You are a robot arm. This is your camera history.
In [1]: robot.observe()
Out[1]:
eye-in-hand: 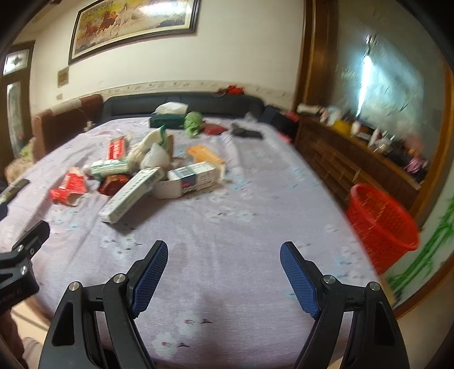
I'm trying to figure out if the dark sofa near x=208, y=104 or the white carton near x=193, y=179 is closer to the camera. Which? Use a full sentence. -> From the camera's viewpoint, the closer of the dark sofa near x=208, y=104 and the white carton near x=193, y=179 is the white carton.
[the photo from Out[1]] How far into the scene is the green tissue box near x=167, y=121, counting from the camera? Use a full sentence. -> The green tissue box near x=167, y=121 lies at roughly 57.9 cm from the camera.
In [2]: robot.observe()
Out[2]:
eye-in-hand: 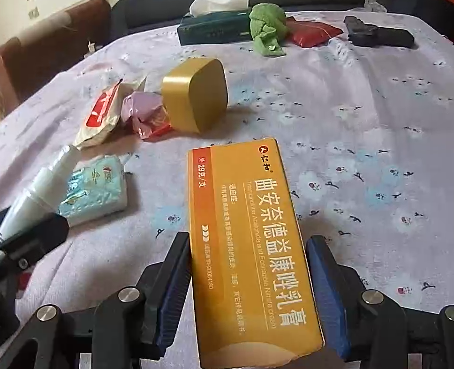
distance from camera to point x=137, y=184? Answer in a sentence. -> The distance from the camera to point x=137, y=184 comes out to 23.7 cm.
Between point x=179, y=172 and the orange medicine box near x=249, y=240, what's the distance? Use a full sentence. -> The segment joining point x=179, y=172 and the orange medicine box near x=249, y=240 has a length of 13.9 cm.
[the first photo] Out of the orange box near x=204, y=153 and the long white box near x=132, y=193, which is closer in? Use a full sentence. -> Looking at the orange box near x=204, y=153 and the long white box near x=132, y=193, what sits nearer the lens is the long white box.
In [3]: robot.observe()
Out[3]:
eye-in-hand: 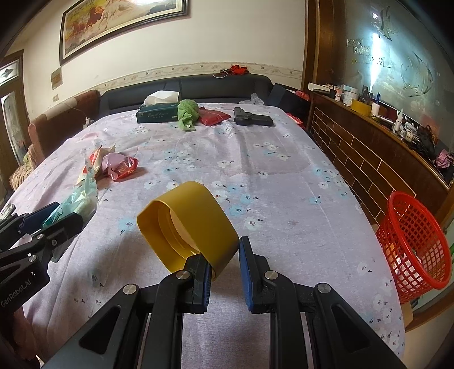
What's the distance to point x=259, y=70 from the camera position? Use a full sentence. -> Seen from the camera, point x=259, y=70 lies at a depth of 136.0 cm.
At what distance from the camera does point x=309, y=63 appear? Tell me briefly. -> From the lens, point x=309, y=63 is about 102.7 cm away.
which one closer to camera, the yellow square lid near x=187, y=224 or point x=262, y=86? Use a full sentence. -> Comparing the yellow square lid near x=187, y=224 with point x=262, y=86, the nearer to the camera is the yellow square lid near x=187, y=224.
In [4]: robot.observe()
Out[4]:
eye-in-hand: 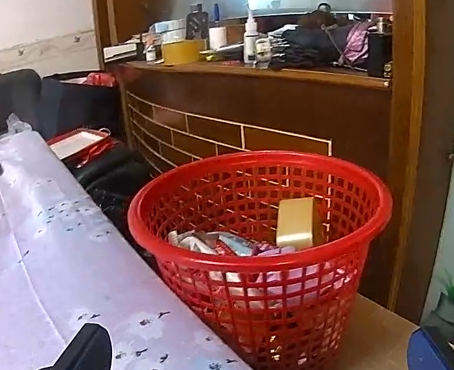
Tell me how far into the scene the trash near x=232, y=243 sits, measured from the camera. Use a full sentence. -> The trash near x=232, y=243 has a depth from the camera of 36.1 cm.
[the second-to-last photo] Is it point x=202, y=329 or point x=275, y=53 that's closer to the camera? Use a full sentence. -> Comparing point x=202, y=329 and point x=275, y=53, the smaller distance from the camera belongs to point x=202, y=329.
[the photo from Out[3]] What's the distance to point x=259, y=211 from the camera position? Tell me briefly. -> The distance from the camera to point x=259, y=211 is 22.3 cm.
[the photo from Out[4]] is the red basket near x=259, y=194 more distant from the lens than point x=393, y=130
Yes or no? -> no
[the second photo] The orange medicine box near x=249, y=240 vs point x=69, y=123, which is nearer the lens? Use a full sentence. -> Comparing the orange medicine box near x=249, y=240 with point x=69, y=123, the nearer to the camera is the orange medicine box near x=249, y=240.
